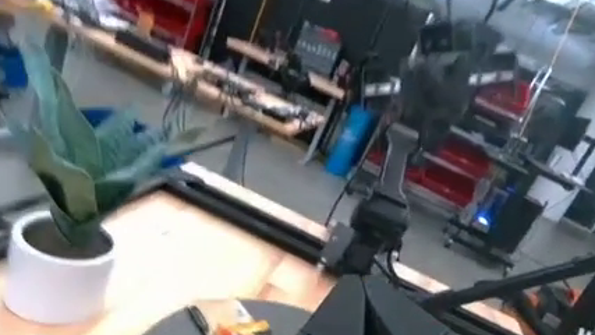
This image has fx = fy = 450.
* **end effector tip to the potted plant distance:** 352 mm
